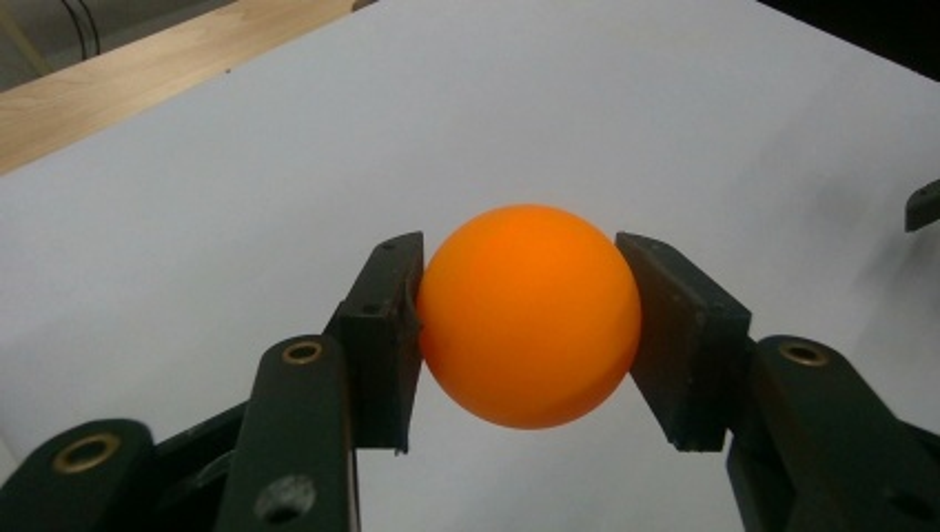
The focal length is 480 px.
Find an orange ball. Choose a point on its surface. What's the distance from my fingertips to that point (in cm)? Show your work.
Where the fingertips would meet: pixel (513, 274), depth ~ 11.2 cm
Orange ball: pixel (526, 293), depth ~ 8.2 cm
Ahead = object depth - fingertip depth = 8.2 - 11.2 = -3.0 cm
Right of the fingertips ~ 0.0 cm
Down from the fingertips ~ 0.3 cm
Straight-line distance = sqrt(ahead**2 + right**2 + down**2) = sqrt((-3.0)**2 + 0.0**2 + 0.3**2) = 3.0 cm
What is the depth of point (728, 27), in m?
0.40
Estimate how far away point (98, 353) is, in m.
0.22
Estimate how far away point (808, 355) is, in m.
0.07
